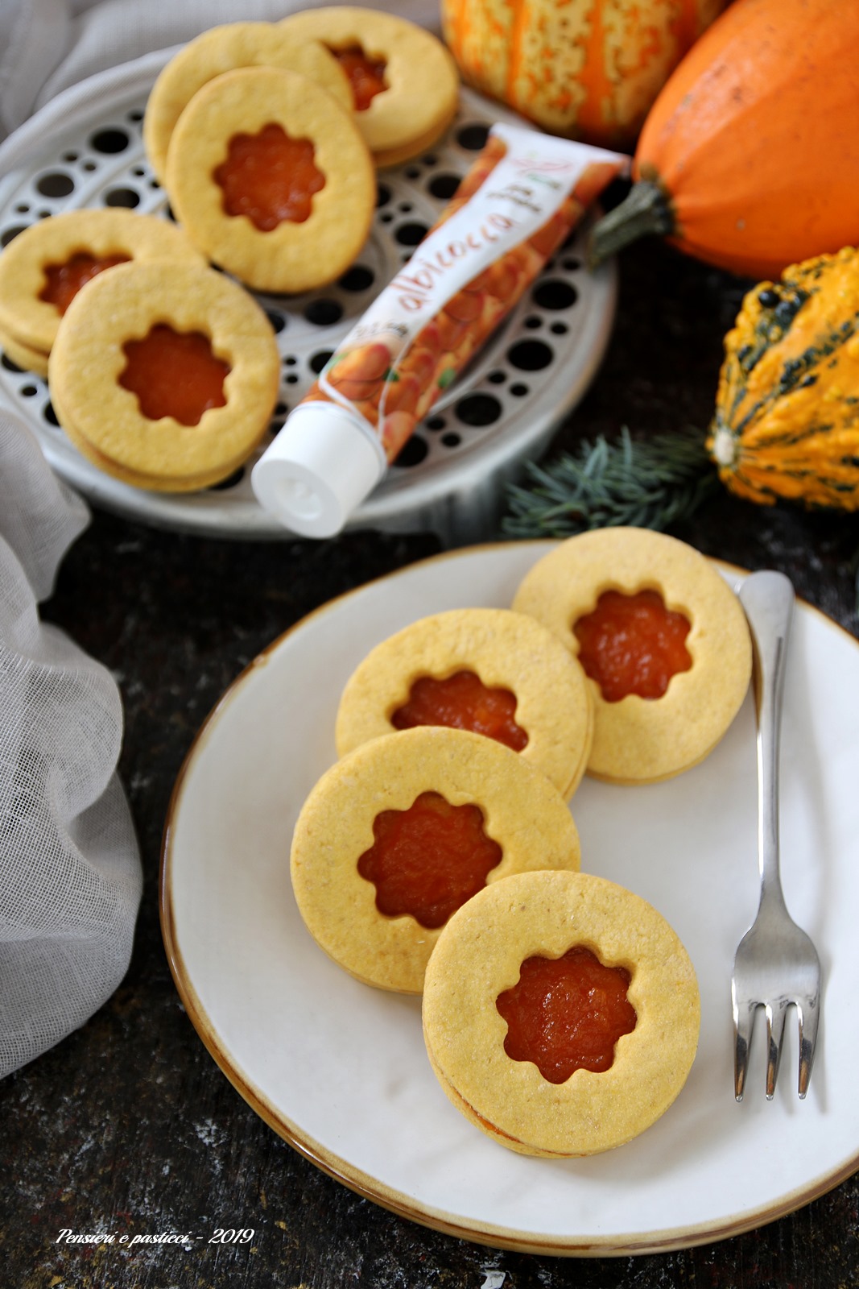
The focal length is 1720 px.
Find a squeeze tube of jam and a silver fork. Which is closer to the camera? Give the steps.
Squeeze tube of jam: at (429, 322), depth ≈ 47.0 cm
Silver fork: at (774, 931), depth ≈ 40.8 cm
Comparison: 40.8 < 47.0
Answer: silver fork
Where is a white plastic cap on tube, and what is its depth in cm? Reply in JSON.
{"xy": [317, 470], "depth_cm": 44.2}
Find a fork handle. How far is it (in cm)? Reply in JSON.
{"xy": [768, 706], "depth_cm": 43.6}
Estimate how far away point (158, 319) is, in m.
0.465
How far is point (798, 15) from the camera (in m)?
0.468
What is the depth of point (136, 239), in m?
0.487
